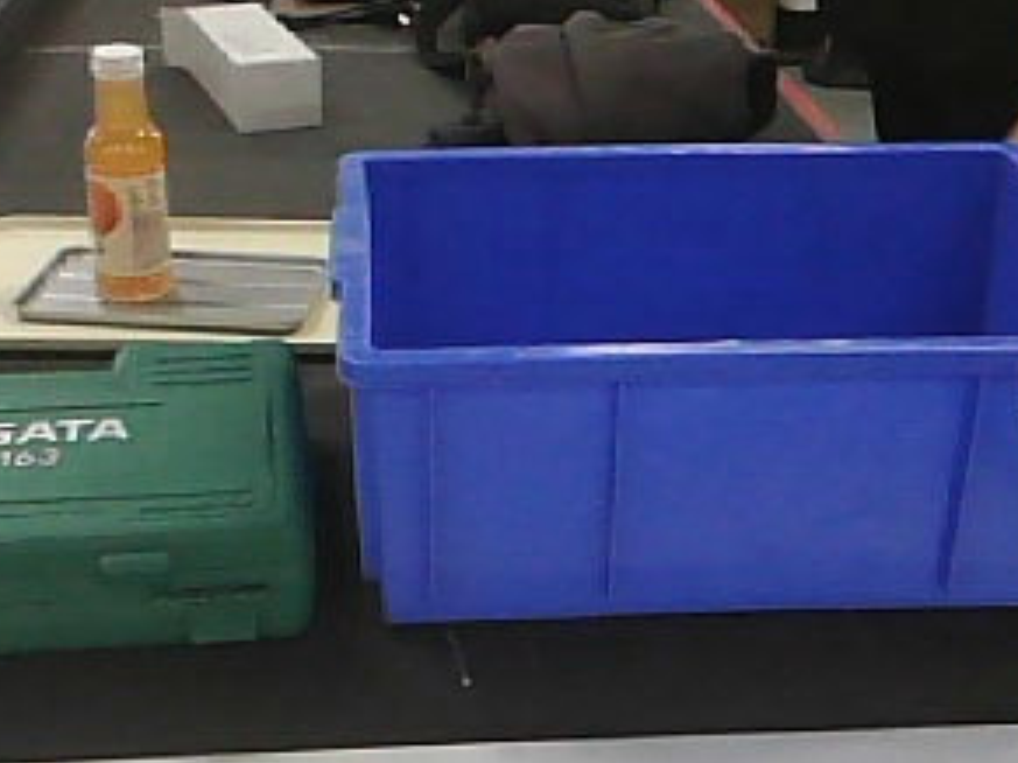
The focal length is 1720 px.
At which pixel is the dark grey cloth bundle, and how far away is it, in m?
(589, 75), 1.609 m
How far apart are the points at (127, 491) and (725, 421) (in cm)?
33.3
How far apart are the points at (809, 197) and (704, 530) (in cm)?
34.6
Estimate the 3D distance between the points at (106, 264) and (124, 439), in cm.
38.1
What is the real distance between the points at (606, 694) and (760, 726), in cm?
8.7
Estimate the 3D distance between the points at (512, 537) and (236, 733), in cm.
18.5
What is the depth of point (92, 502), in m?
0.959
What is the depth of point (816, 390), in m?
0.902
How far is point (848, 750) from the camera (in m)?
0.939
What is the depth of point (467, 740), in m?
0.941
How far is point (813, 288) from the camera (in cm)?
122.9
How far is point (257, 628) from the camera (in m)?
0.948
